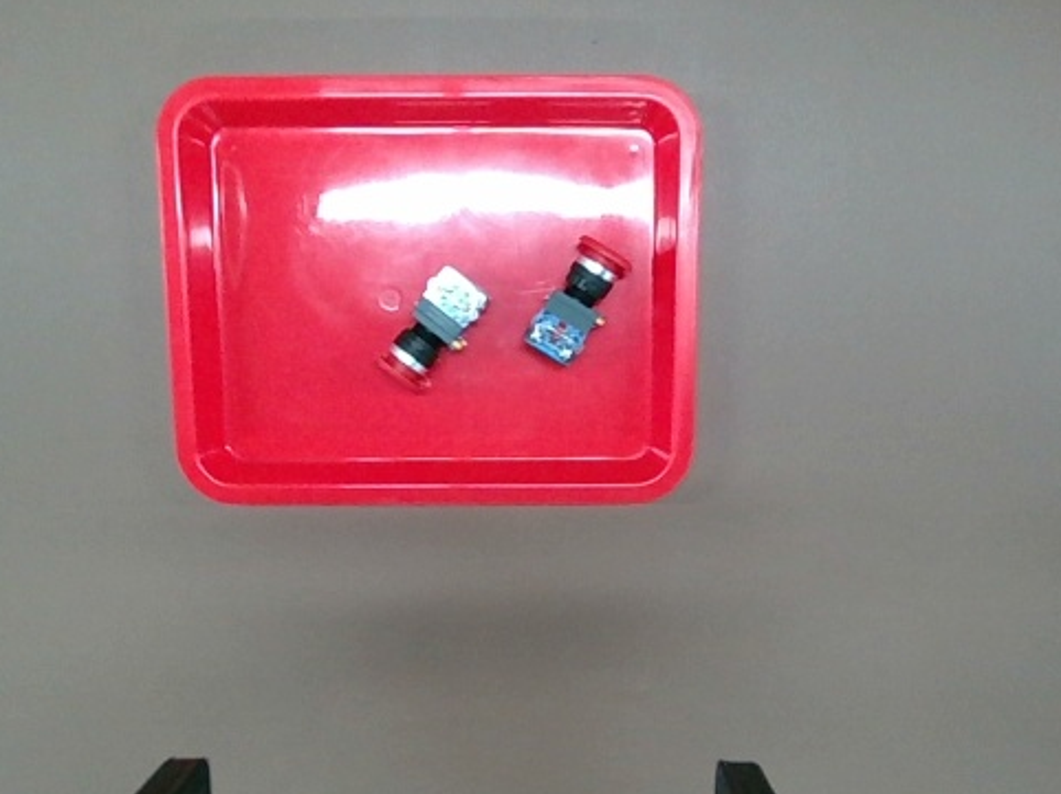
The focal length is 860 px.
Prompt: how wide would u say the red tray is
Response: 332 mm

